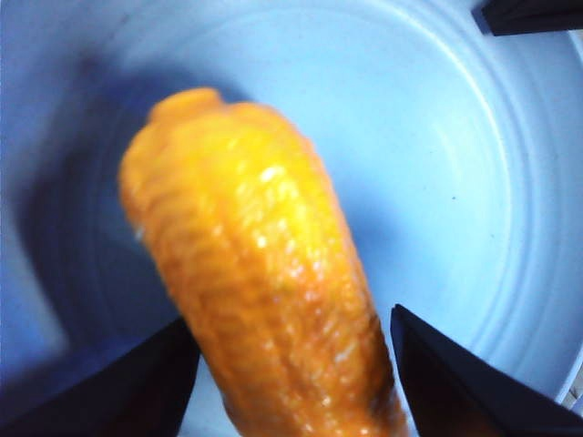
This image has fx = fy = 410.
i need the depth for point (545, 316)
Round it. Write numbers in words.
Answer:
Seven inches.
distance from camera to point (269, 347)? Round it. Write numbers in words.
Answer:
Four inches.
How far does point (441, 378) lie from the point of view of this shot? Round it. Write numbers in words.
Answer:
Three inches.
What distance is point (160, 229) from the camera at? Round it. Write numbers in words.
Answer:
Three inches.
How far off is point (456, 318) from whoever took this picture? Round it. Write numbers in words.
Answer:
Seven inches.
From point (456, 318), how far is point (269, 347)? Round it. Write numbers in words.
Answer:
Four inches.
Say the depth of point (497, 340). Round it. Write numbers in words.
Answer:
Seven inches.
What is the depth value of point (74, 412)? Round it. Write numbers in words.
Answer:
Three inches.
